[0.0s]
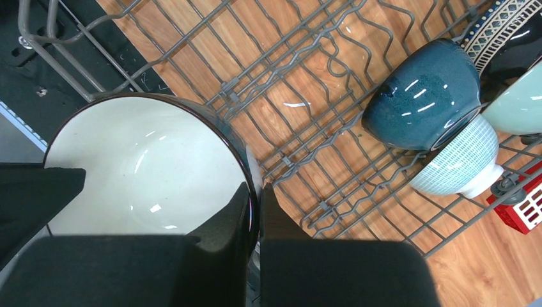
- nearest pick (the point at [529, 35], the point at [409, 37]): point at [529, 35]
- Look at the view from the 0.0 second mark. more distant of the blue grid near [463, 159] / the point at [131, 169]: blue grid near [463, 159]
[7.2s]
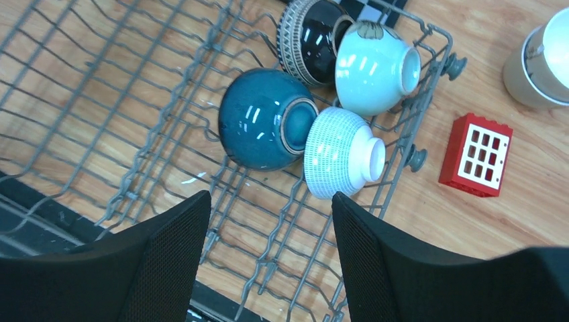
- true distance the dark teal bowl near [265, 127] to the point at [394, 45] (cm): 17
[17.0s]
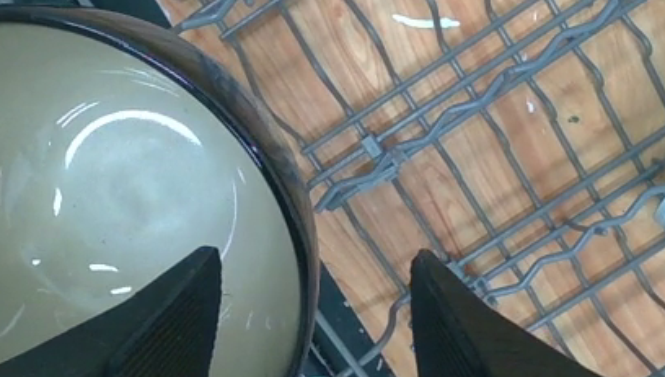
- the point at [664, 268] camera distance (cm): 40
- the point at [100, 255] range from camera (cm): 20
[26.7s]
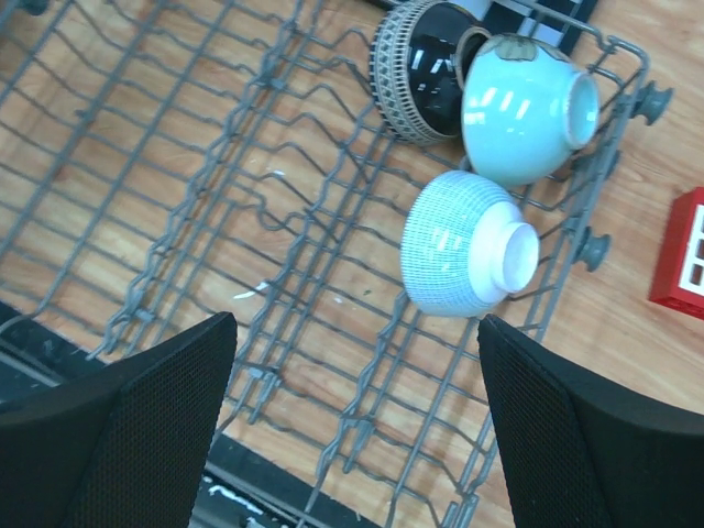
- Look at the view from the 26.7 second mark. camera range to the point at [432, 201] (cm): 32
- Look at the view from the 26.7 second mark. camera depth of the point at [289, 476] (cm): 38
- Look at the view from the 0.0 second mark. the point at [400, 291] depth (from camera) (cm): 3
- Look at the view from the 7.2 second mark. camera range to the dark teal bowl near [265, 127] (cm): 29
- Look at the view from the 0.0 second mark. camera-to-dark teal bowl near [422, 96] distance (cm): 25
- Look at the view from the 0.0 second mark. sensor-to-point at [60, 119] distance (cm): 31
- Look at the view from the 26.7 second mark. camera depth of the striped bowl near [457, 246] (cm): 30
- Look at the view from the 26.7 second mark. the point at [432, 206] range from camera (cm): 31
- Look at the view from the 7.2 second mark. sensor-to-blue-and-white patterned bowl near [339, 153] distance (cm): 30
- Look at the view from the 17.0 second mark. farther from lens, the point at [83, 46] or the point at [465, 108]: point at [465, 108]
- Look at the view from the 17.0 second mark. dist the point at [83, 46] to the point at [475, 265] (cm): 28
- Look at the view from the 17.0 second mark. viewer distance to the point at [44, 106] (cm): 17
